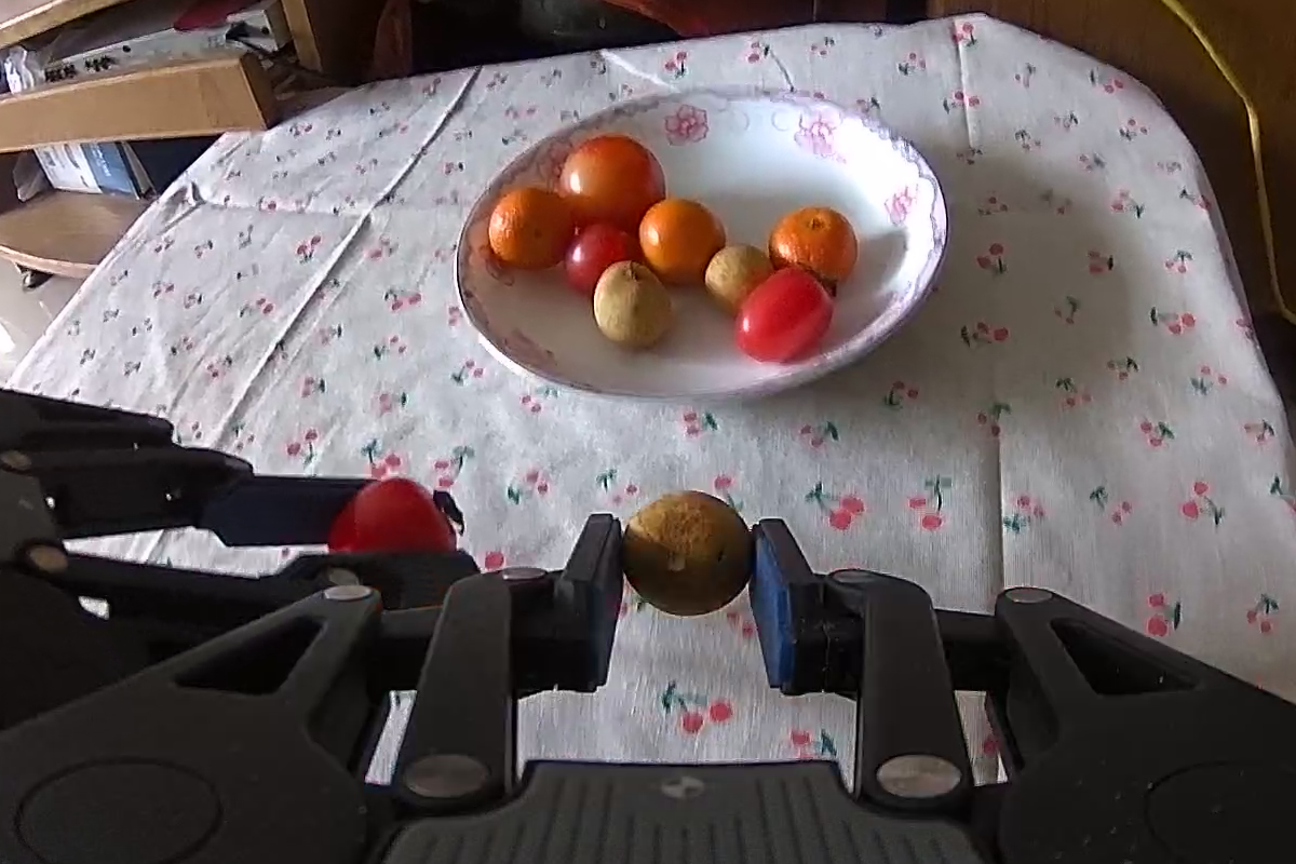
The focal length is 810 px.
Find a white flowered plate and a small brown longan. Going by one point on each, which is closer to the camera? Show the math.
White flowered plate: pixel (892, 185), depth ≈ 30.2 cm
Small brown longan: pixel (687, 554), depth ≈ 13.4 cm
Compare the depths: 13.4 < 30.2
Closer: small brown longan
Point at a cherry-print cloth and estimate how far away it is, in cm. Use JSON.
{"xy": [1054, 422], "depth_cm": 24.4}
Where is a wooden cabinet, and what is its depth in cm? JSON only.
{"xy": [1144, 32], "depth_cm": 35.1}
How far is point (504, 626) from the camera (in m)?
0.083
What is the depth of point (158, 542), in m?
0.252
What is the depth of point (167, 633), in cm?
10.5
